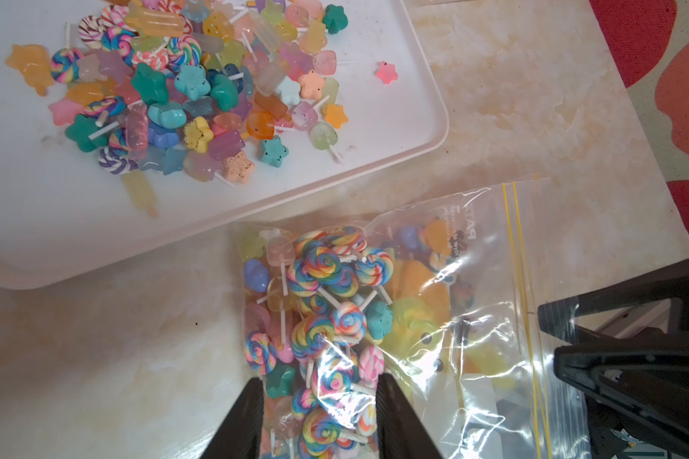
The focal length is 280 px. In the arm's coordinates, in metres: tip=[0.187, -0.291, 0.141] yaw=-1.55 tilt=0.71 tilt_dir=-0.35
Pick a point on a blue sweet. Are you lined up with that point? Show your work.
Blue sweet: pixel (257, 275)
Spot straight below the gripper: (273, 340)
Gap right in the picture ≈ -0.011 m
Gap up in the picture ≈ 0.039 m
Picture right, in the arm's axes = (cos(yaw), sin(yaw)) = (cos(-1.55), sin(-1.55)) = (0.021, -1.000)
Picture up, in the arm's axes = (-sin(yaw), cos(yaw)) = (1.000, 0.021)
Move = gap right × picture right + gap up × picture up = -0.011 × (0.021, -1.000) + 0.039 × (1.000, 0.021) = (0.039, 0.012) m
Goal = tip + move = (0.187, -0.291) + (0.039, 0.012) = (0.226, -0.279) m
Length of the move = √(0.039² + 0.012²) = 0.041 m
Lined up (within 0.02 m)? 0.041 ≥ 0.02, so no
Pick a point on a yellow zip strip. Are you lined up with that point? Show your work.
Yellow zip strip: pixel (548, 445)
Spot straight below the gripper: (273, 340)
Gap right in the picture ≈ 0.162 m
Gap up in the picture ≈ -0.058 m
Picture right, in the arm's axes = (cos(yaw), sin(yaw)) = (cos(-1.55), sin(-1.55)) = (0.021, -1.000)
Picture up, in the arm's axes = (-sin(yaw), cos(yaw)) = (1.000, 0.021)
Move = gap right × picture right + gap up × picture up = 0.162 × (0.021, -1.000) + (-0.058) × (1.000, 0.021) = (-0.055, -0.163) m
Goal = tip + move = (0.187, -0.291) + (-0.055, -0.163) = (0.132, -0.454) m
Length of the move = √((-0.055)² + (-0.163)²) = 0.172 m
Lined up (within 0.02 m)? 0.172 ≥ 0.02, so no
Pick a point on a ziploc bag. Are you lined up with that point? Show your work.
Ziploc bag: pixel (411, 298)
Spot straight below the gripper: (273, 340)
Gap right in the picture ≈ 0.094 m
Gap up in the picture ≈ 0.024 m
Picture right, in the arm's axes = (cos(yaw), sin(yaw)) = (cos(-1.55), sin(-1.55)) = (0.021, -1.000)
Picture up, in the arm's axes = (-sin(yaw), cos(yaw)) = (1.000, 0.021)
Move = gap right × picture right + gap up × picture up = 0.094 × (0.021, -1.000) + 0.024 × (1.000, 0.021) = (0.026, -0.093) m
Goal = tip + move = (0.187, -0.291) + (0.026, -0.093) = (0.213, -0.384) m
Length of the move = √(0.026² + (-0.093)²) = 0.097 m
Lined up (within 0.02 m)? 0.097 ≥ 0.02, so no
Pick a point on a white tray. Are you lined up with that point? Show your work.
White tray: pixel (46, 219)
Spot straight below the gripper: (273, 340)
Gap right in the picture ≈ -0.145 m
Gap up in the picture ≈ 0.074 m
Picture right, in the arm's axes = (cos(yaw), sin(yaw)) = (cos(-1.55), sin(-1.55)) = (0.021, -1.000)
Picture up, in the arm's axes = (-sin(yaw), cos(yaw)) = (1.000, 0.021)
Move = gap right × picture right + gap up × picture up = -0.145 × (0.021, -1.000) + 0.074 × (1.000, 0.021) = (0.071, 0.147) m
Goal = tip + move = (0.187, -0.291) + (0.071, 0.147) = (0.258, -0.144) m
Length of the move = √(0.071² + 0.147²) = 0.163 m
Lined up (within 0.02 m)? 0.163 ≥ 0.02, so no
